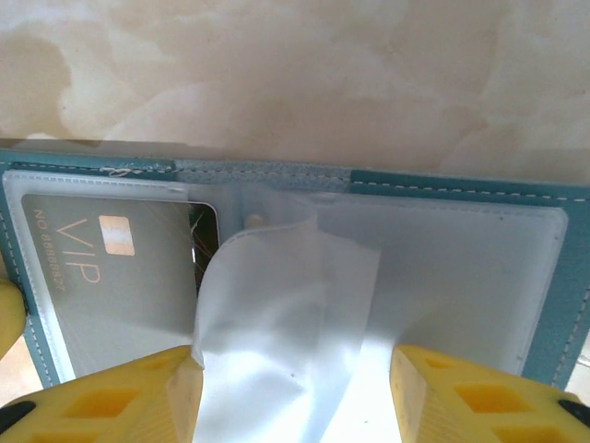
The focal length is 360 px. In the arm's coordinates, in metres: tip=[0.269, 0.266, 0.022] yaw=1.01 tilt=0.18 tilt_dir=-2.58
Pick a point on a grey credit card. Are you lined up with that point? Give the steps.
Grey credit card: at (111, 268)
Where the gripper would land: (297, 362)
Offset right in the picture ≈ -0.051 m
Offset up in the picture ≈ 0.021 m
Picture right, in the arm's axes = (cos(yaw), sin(yaw)) = (cos(1.01), sin(1.01)) = (0.532, 0.847)
Picture up, in the arm's axes = (-sin(yaw), cos(yaw)) = (-0.847, 0.532)
Move = offset right * picture right + offset up * picture up = -0.051 * (0.532, 0.847) + 0.021 * (-0.847, 0.532) = (-0.045, -0.032) m
New position = tip + move = (0.269, 0.266) + (-0.045, -0.032) = (0.224, 0.234) m
Length of the move = sqrt((-0.045)^2 + (-0.032)^2) = 0.055 m
Lined up (within 0.02 m)? 0.055 >= 0.02, so no
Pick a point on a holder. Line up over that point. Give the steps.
Holder: at (461, 184)
Where the gripper would land: (297, 362)
Offset right in the picture ≈ 0.036 m
Offset up in the picture ≈ 0.046 m
Picture right, in the arm's axes = (cos(yaw), sin(yaw)) = (cos(1.01), sin(1.01)) = (0.532, 0.847)
Picture up, in the arm's axes = (-sin(yaw), cos(yaw)) = (-0.847, 0.532)
Move = offset right * picture right + offset up * picture up = 0.036 * (0.532, 0.847) + 0.046 * (-0.847, 0.532) = (-0.020, 0.055) m
New position = tip + move = (0.269, 0.266) + (-0.020, 0.055) = (0.249, 0.321) m
Length of the move = sqrt((-0.020)^2 + 0.055^2) = 0.059 m
Already lined up (within 0.02 m)? 0.059 >= 0.02, so no
